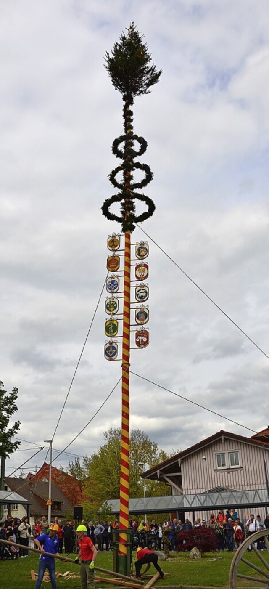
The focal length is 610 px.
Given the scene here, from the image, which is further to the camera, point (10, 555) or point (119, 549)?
point (10, 555)

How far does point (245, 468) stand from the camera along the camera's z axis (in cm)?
3884

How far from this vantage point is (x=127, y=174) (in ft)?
65.9

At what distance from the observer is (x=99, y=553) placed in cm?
2958

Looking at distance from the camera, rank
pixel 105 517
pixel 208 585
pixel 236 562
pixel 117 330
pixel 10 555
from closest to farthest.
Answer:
1. pixel 236 562
2. pixel 208 585
3. pixel 117 330
4. pixel 10 555
5. pixel 105 517

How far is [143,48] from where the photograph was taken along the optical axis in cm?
2047

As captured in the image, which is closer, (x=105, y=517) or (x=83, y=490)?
(x=105, y=517)

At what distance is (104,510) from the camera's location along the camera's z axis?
44594mm

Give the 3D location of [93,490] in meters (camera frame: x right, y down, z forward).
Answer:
(-4.32, 20.44, 63.25)

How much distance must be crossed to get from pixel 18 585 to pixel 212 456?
24572 millimetres

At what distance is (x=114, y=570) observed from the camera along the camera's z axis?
664 inches

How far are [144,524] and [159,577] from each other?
19.1m

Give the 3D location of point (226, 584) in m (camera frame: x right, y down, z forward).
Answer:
(2.50, 7.88, 16.45)

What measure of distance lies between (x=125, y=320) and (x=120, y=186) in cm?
447

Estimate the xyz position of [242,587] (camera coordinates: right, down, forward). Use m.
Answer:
(2.67, 7.26, 14.99)

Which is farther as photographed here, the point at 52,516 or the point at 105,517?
the point at 52,516

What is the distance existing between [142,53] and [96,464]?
51982mm

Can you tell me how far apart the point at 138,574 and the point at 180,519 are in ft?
71.5

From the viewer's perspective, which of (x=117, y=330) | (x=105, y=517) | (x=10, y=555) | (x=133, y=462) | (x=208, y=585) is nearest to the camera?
(x=208, y=585)

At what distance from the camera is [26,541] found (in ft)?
88.6

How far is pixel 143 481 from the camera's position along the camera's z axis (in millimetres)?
65062

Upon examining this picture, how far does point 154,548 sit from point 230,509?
658 cm

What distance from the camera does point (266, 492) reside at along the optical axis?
3459 centimetres
